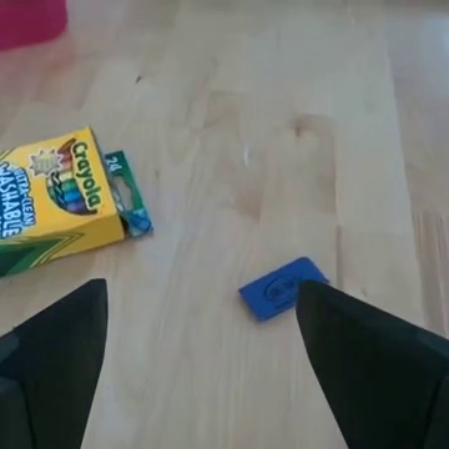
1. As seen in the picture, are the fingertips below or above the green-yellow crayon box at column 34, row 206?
below
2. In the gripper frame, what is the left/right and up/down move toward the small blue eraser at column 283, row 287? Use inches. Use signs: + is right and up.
(2.1, -2.0)
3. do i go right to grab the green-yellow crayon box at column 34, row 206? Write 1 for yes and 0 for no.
0
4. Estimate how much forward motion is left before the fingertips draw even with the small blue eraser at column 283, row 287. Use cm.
10.0
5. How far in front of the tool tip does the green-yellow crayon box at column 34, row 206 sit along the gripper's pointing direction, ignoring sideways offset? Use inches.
4.7
